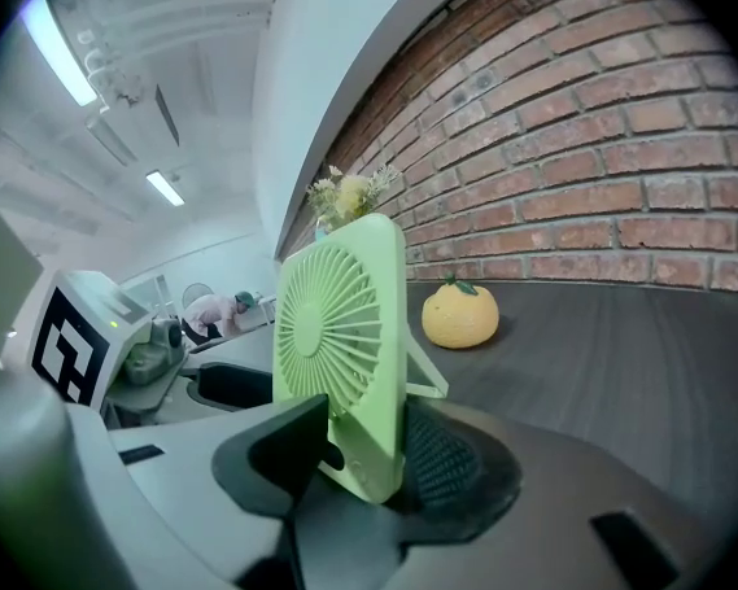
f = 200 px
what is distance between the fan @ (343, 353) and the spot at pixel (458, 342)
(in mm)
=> 168 mm.
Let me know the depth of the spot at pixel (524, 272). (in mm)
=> 362 mm.
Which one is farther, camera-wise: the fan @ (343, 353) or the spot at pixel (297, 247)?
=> The spot at pixel (297, 247).
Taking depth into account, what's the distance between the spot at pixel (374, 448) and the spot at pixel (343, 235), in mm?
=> 118 mm.
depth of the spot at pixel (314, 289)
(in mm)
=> 119 mm.
